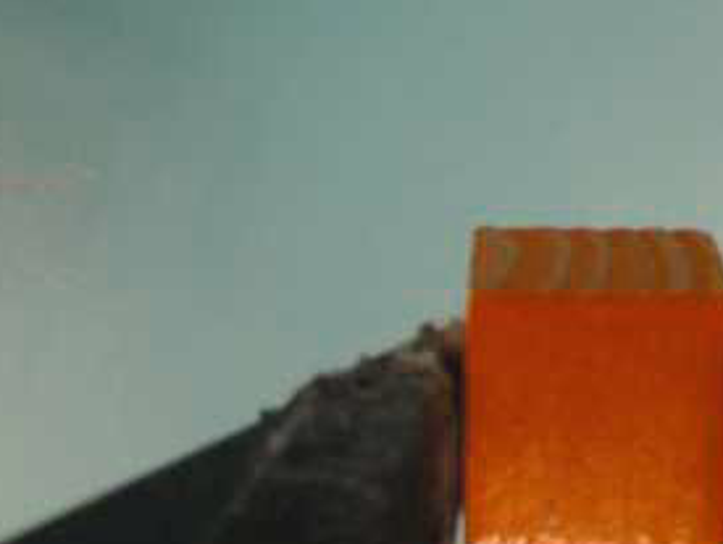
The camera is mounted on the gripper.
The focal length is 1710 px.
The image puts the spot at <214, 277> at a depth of thirty-four centimetres.
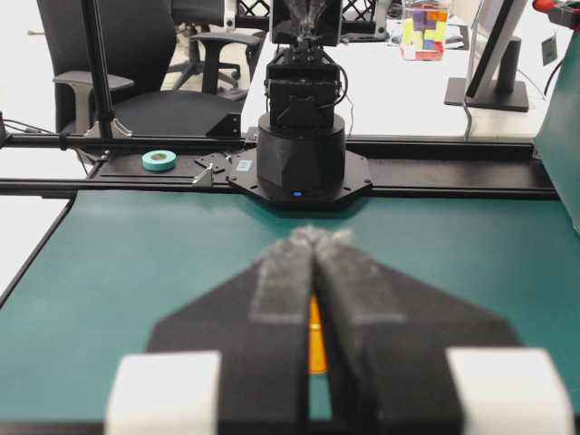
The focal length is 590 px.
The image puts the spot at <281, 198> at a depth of seventy-five centimetres.
